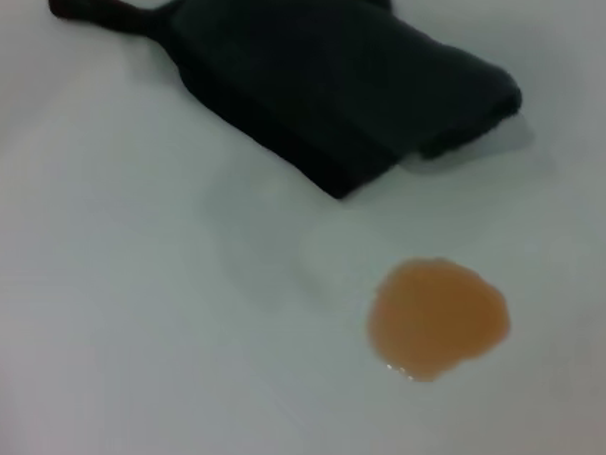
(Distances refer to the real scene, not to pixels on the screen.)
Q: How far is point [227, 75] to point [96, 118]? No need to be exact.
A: 5 cm.
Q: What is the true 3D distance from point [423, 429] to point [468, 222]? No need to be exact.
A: 7 cm.
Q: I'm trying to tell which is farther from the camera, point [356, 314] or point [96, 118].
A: Point [96, 118].
